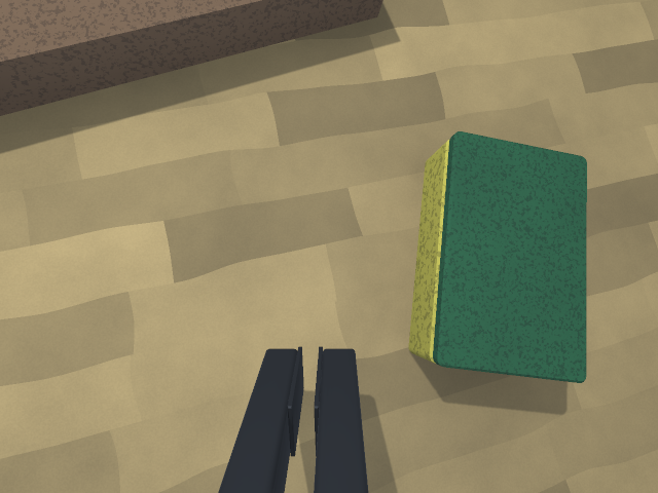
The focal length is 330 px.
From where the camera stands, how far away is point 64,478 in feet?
0.439

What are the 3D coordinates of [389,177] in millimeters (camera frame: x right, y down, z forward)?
(31, -36, 173)

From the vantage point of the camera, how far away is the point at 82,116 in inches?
6.15

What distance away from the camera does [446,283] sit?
0.133 meters

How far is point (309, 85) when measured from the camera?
174 mm

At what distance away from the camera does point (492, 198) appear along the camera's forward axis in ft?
0.466

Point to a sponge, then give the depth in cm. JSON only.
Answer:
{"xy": [502, 260], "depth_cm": 13.8}

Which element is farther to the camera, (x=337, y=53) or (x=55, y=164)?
(x=337, y=53)

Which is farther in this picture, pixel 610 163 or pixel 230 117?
pixel 610 163

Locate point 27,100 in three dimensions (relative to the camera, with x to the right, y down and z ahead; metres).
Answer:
(-0.136, -0.066, 0.149)

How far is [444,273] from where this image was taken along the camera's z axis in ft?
0.442

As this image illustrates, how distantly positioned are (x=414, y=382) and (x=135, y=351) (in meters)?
0.128

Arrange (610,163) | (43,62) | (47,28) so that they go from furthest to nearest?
(610,163)
(47,28)
(43,62)

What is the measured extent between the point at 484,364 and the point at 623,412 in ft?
0.350

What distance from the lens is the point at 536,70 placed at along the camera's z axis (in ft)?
0.642

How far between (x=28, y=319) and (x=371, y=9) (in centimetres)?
22.3

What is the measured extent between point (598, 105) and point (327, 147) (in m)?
0.168

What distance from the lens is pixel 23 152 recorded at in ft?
0.493
